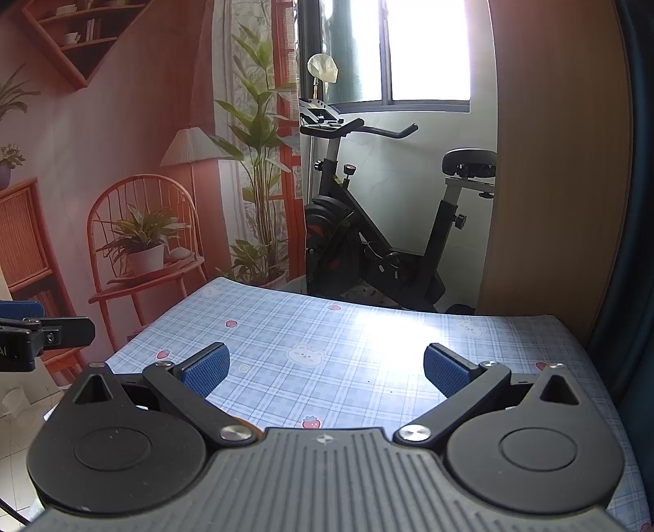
Operator: The spot at [480, 94] and the spot at [88, 384]: which one is nearer to the camera? Answer in a sentence.
Robot: Looking at the spot at [480, 94] and the spot at [88, 384], the camera sits closer to the spot at [88, 384].
Operator: Guess how far the spot at [561, 175] is from the lens. (in centimeters) No need to be exact. Answer in a sentence.
Robot: From the lens, the spot at [561, 175] is about 46 cm away.
Operator: Tell me the distance from the viewpoint to the spot at [261, 79]. (in centimeters) No need to be exact. Answer in a sentence.
Robot: The estimated depth of the spot at [261, 79] from the camera is 101 cm.
Operator: Could you estimate how far the spot at [199, 43] is from the camera in centimeters? No need to be exact. Answer in a sentence.
Robot: In this image, the depth of the spot at [199, 43] is roughly 79 cm.
Operator: Estimate the extra distance from the camera to the spot at [293, 261] compared with the spot at [263, 303]. (in centimeters) No need to be exact. Answer in a sentence.
Robot: Compared with the spot at [263, 303], the spot at [293, 261] is farther from the lens by 71 cm.
Operator: How far apart, point to point, are the spot at [263, 303] and the spot at [480, 94] in centimeters? No need to be exact. Answer in a sentence.
Robot: The spot at [263, 303] and the spot at [480, 94] are 118 cm apart.
